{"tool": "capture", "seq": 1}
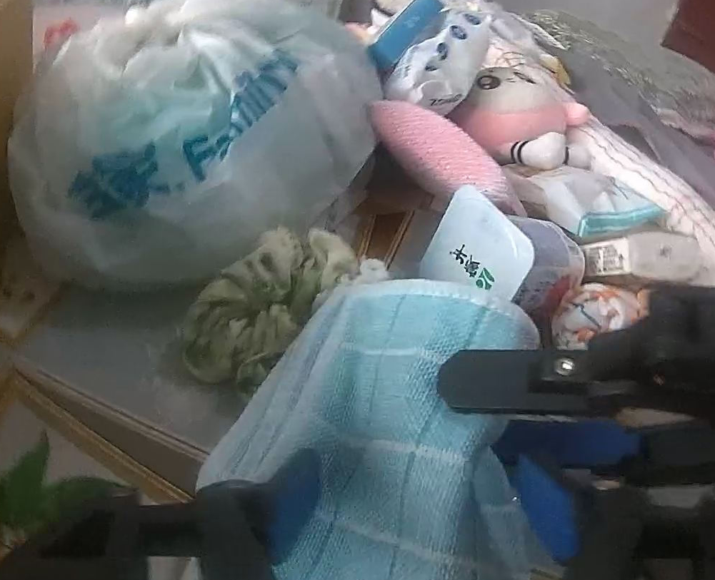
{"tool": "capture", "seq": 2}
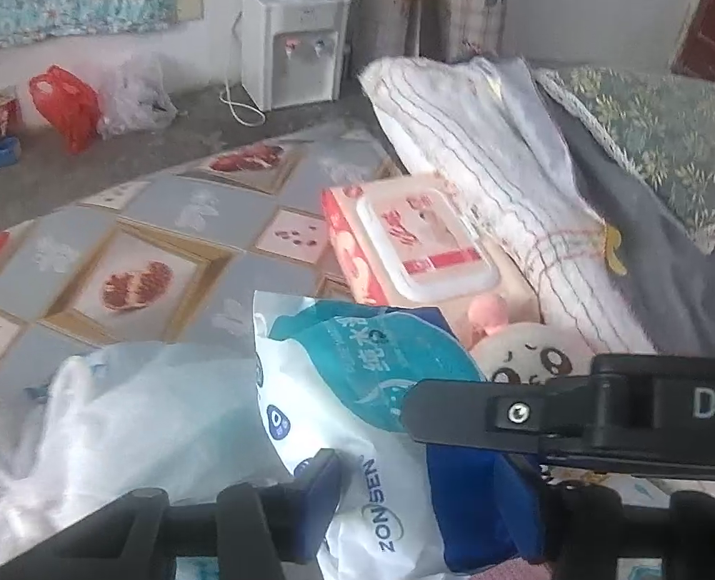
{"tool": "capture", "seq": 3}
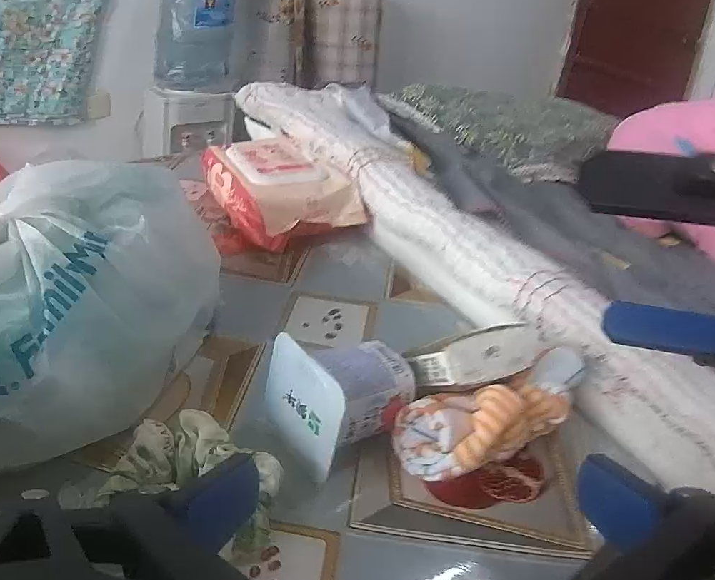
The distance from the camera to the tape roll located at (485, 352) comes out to 27.8 centimeters.
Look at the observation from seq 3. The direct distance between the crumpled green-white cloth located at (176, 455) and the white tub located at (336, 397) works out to 8.1 centimeters.
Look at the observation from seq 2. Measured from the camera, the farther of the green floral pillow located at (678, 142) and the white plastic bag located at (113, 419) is the green floral pillow.
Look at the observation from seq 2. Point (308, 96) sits 159.0 centimeters from the camera.
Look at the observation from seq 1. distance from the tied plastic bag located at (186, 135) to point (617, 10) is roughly 260.5 centimeters
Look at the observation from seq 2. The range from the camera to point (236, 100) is 159.9 centimeters.
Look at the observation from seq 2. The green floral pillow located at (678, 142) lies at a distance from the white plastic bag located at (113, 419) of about 58.1 centimeters.
